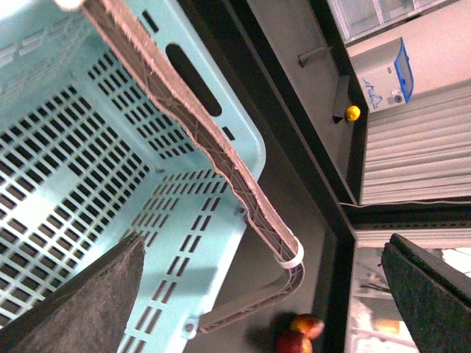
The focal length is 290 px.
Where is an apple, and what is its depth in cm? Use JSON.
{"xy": [306, 323], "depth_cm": 76.0}
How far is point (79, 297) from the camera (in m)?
0.07
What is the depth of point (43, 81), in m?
0.36
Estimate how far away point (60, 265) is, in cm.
36.2
